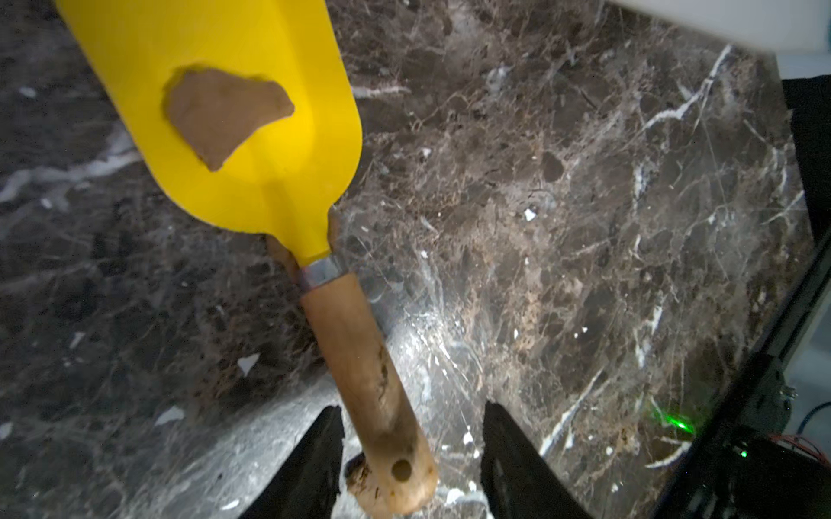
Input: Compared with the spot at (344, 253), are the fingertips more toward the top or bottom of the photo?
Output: Bottom.
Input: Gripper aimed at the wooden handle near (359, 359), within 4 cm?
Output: Yes.
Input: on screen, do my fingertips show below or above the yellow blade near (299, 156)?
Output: Below.
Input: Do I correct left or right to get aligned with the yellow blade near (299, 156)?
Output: left
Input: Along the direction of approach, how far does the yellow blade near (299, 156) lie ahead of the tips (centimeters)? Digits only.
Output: 5.3
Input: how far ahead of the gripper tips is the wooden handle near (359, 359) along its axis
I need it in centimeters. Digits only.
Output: 1.1
